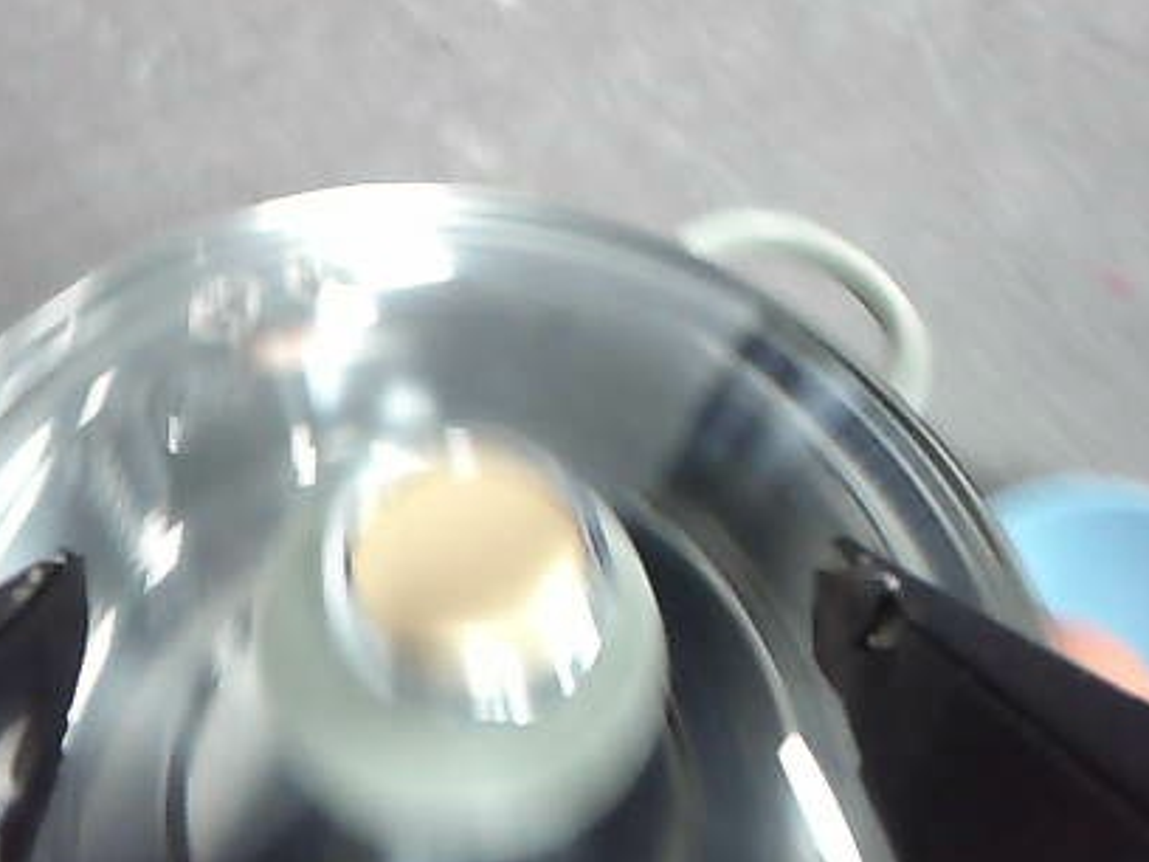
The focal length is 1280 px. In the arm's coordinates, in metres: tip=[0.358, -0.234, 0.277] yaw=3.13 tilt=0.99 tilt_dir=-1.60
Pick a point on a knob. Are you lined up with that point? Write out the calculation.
Knob: at (466, 623)
Spot straight below the gripper: (443, 826)
Gap right in the picture ≈ 0.003 m
Gap up in the picture ≈ 0.023 m
Picture right, in the arm's axes = (cos(yaw), sin(yaw)) = (cos(3.13), sin(3.13)) = (-1.000, 0.012)
Picture up, in the arm's axes = (-sin(yaw), cos(yaw)) = (-0.012, -1.000)
Move = gap right * picture right + gap up * picture up = 0.003 * (-1.000, 0.012) + 0.023 * (-0.012, -1.000) = (-0.003, -0.023) m
Goal = tip + move = (0.358, -0.234) + (-0.003, -0.023) = (0.355, -0.257) m
Distance to move = sqrt((-0.003)^2 + (-0.023)^2) = 0.023 m
Lined up (within 0.02 m)? 0.023 >= 0.02, so no
